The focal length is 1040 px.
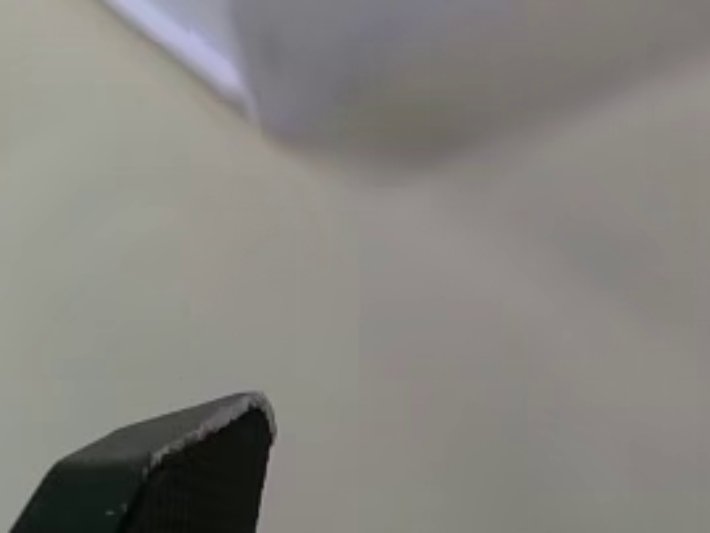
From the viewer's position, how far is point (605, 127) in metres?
0.290

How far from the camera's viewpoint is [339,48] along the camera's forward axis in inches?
11.82

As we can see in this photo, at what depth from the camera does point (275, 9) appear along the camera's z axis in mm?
279

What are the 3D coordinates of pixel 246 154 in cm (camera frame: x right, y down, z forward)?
(-2.8, -3.1, 30.0)

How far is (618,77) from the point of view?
0.304m

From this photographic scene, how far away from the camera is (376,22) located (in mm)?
305

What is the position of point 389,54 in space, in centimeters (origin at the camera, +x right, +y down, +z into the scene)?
(1.2, -6.3, 31.4)

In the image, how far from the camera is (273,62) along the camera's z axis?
28.9cm

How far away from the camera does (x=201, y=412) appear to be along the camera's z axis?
0.090m

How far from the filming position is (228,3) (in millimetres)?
276

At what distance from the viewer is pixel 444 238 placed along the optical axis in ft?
0.880
